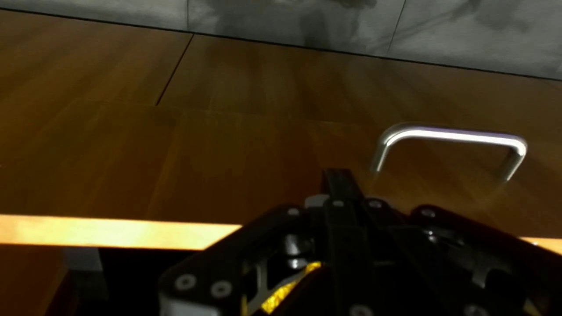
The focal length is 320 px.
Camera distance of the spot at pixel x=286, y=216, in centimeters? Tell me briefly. The spot at pixel x=286, y=216 appears at a camera distance of 11.6 cm.
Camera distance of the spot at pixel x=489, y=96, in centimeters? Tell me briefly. The spot at pixel x=489, y=96 appears at a camera distance of 77.8 cm.
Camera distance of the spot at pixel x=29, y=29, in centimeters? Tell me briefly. The spot at pixel x=29, y=29 appears at a camera distance of 76.4 cm.
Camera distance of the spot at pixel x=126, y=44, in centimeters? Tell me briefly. The spot at pixel x=126, y=44 appears at a camera distance of 77.3 cm.
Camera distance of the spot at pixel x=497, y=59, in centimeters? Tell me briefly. The spot at pixel x=497, y=59 appears at a camera distance of 103.0 cm.
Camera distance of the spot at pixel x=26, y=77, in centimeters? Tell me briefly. The spot at pixel x=26, y=77 appears at a camera distance of 54.2 cm.
